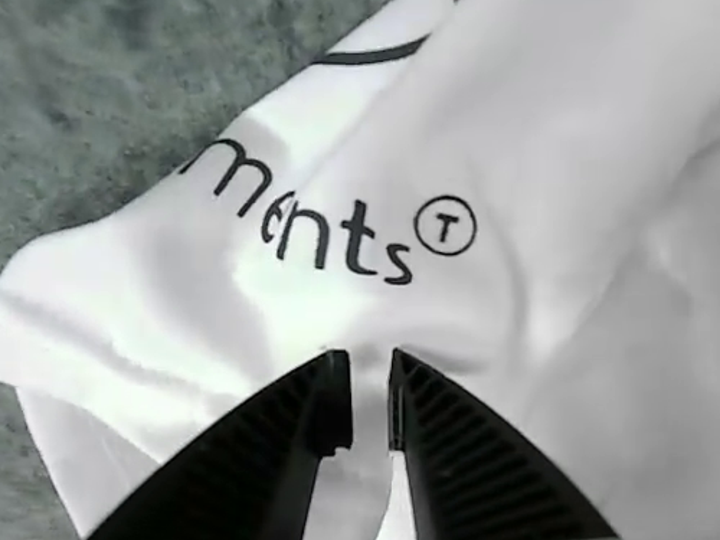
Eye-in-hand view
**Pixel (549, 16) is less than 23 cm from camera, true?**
yes

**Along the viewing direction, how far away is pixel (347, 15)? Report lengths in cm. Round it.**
15

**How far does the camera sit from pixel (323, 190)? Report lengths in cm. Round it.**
14

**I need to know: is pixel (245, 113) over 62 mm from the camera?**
yes

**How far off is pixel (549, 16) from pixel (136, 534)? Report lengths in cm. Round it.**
12

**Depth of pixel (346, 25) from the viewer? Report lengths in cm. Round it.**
15

